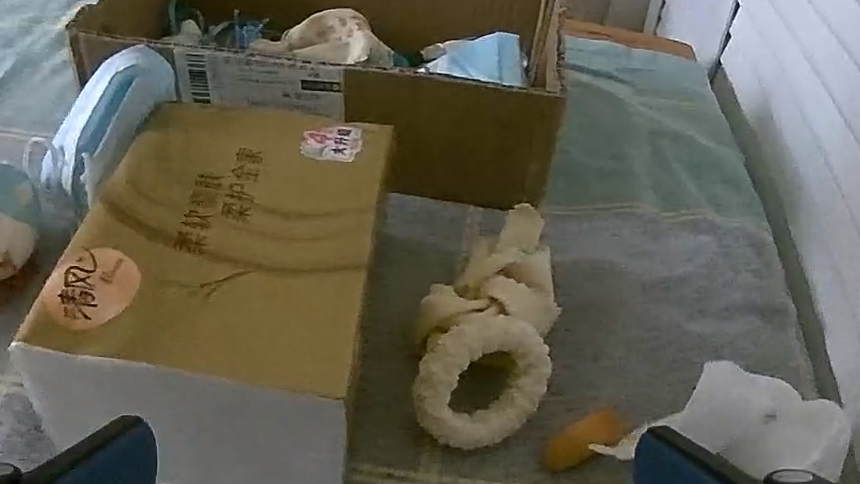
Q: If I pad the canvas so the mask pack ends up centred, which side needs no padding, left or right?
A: right
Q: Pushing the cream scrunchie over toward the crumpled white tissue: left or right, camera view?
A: right
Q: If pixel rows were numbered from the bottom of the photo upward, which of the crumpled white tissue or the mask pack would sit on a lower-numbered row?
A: the crumpled white tissue
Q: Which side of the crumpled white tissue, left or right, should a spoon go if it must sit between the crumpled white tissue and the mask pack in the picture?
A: left
